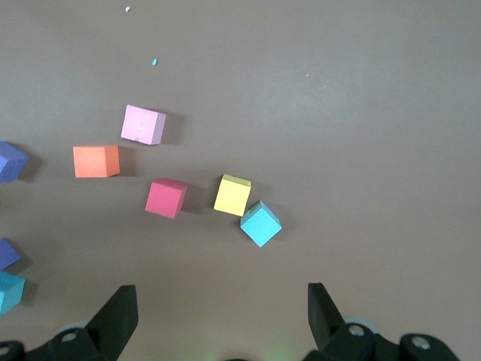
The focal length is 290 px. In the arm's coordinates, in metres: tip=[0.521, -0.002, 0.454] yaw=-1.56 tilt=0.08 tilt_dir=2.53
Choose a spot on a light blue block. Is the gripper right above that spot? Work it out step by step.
Light blue block: pixel (261, 225)
Where the gripper would land: (244, 171)
Gap right in the picture ≈ 0.033 m
Gap up in the picture ≈ -0.098 m
Picture right, in the arm's axes = (cos(yaw), sin(yaw)) = (cos(-1.56), sin(-1.56)) = (0.011, -1.000)
Picture up, in the arm's axes = (-sin(yaw), cos(yaw)) = (1.000, 0.011)
Move = gap right * picture right + gap up * picture up = 0.033 * (0.011, -1.000) + (-0.098) * (1.000, 0.011) = (-0.098, -0.034) m
Goal = tip + move = (0.521, -0.002) + (-0.098, -0.034) = (0.423, -0.036) m
Length of the move = sqrt((-0.098)^2 + (-0.034)^2) = 0.104 m
Lined up (within 0.02 m)? 0.104 >= 0.02, so no
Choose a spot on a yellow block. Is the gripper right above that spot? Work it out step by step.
Yellow block: pixel (234, 189)
Where the gripper would land: (244, 171)
Gap right in the picture ≈ -0.018 m
Gap up in the picture ≈ -0.028 m
Picture right, in the arm's axes = (cos(yaw), sin(yaw)) = (cos(-1.56), sin(-1.56)) = (0.011, -1.000)
Picture up, in the arm's axes = (-sin(yaw), cos(yaw)) = (1.000, 0.011)
Move = gap right * picture right + gap up * picture up = -0.018 * (0.011, -1.000) + (-0.028) * (1.000, 0.011) = (-0.028, 0.018) m
Goal = tip + move = (0.521, -0.002) + (-0.028, 0.018) = (0.493, 0.016) m
Length of the move = sqrt((-0.028)^2 + 0.018^2) = 0.033 m
Lined up (within 0.02 m)? 0.033 >= 0.02, so no
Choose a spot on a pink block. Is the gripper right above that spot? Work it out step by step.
Pink block: pixel (167, 192)
Where the gripper would land: (244, 171)
Gap right in the picture ≈ -0.148 m
Gap up in the picture ≈ -0.031 m
Picture right, in the arm's axes = (cos(yaw), sin(yaw)) = (cos(-1.56), sin(-1.56)) = (0.011, -1.000)
Picture up, in the arm's axes = (-sin(yaw), cos(yaw)) = (1.000, 0.011)
Move = gap right * picture right + gap up * picture up = -0.148 * (0.011, -1.000) + (-0.031) * (1.000, 0.011) = (-0.033, 0.148) m
Goal = tip + move = (0.521, -0.002) + (-0.033, 0.148) = (0.488, 0.146) m
Length of the move = sqrt((-0.033)^2 + 0.148^2) = 0.152 m
Lined up (within 0.02 m)? 0.152 >= 0.02, so no
